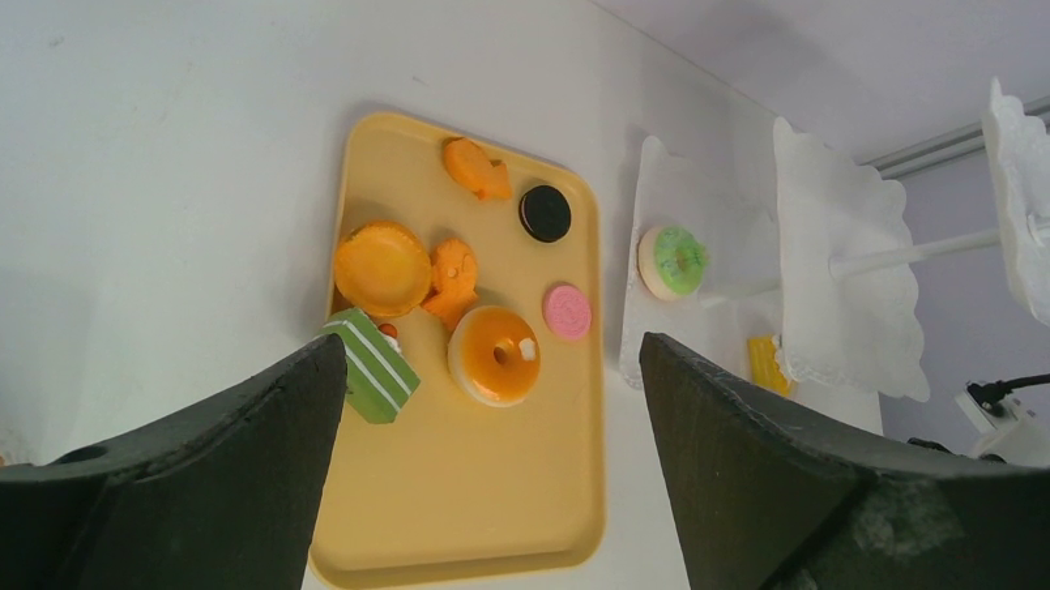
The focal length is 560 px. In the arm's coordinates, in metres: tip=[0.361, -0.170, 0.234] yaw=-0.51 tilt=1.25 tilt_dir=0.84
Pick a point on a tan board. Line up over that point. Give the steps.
Tan board: pixel (462, 492)
Going straight down, the gripper lands at: (289, 405)
Error right in the picture: about 0.117 m
Error up in the picture: about -0.051 m
Picture right, in the arm's axes = (cos(yaw), sin(yaw)) = (cos(-0.51), sin(-0.51)) = (0.873, -0.488)
Picture up, in the arm's axes = (-sin(yaw), cos(yaw)) = (0.488, 0.873)
Move = error right * picture right + error up * picture up = 0.117 * (0.873, -0.488) + (-0.051) * (0.488, 0.873) = (0.077, -0.102) m
Target = tip + move = (0.361, -0.170) + (0.077, -0.102) = (0.438, -0.272) m
Distance to move = sqrt(0.077^2 + (-0.102)^2) = 0.128 m
Lined up before the move (within 0.02 m)? 0.128 >= 0.02, so no
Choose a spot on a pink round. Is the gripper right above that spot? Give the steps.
Pink round: pixel (567, 310)
Going straight down, the gripper lands at: (289, 405)
Error right in the picture: about 0.207 m
Error up in the picture: about 0.083 m
Picture right, in the arm's axes = (cos(yaw), sin(yaw)) = (cos(-0.51), sin(-0.51)) = (0.873, -0.488)
Picture up, in the arm's axes = (-sin(yaw), cos(yaw)) = (0.488, 0.873)
Move = error right * picture right + error up * picture up = 0.207 * (0.873, -0.488) + 0.083 * (0.488, 0.873) = (0.221, -0.029) m
Target = tip + move = (0.361, -0.170) + (0.221, -0.029) = (0.582, -0.199) m
Distance to move = sqrt(0.221^2 + (-0.029)^2) = 0.223 m
Lined up (within 0.02 m)? 0.223 >= 0.02, so no
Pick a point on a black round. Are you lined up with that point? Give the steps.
Black round: pixel (543, 205)
Going straight down, the gripper lands at: (289, 405)
Error right in the picture: about 0.180 m
Error up in the picture: about 0.166 m
Picture right, in the arm's axes = (cos(yaw), sin(yaw)) = (cos(-0.51), sin(-0.51)) = (0.873, -0.488)
Picture up, in the arm's axes = (-sin(yaw), cos(yaw)) = (0.488, 0.873)
Move = error right * picture right + error up * picture up = 0.180 * (0.873, -0.488) + 0.166 * (0.488, 0.873) = (0.238, 0.057) m
Target = tip + move = (0.361, -0.170) + (0.238, 0.057) = (0.599, -0.113) m
Distance to move = sqrt(0.238^2 + 0.057^2) = 0.245 m
Lined up (within 0.02 m)? 0.245 >= 0.02, so no
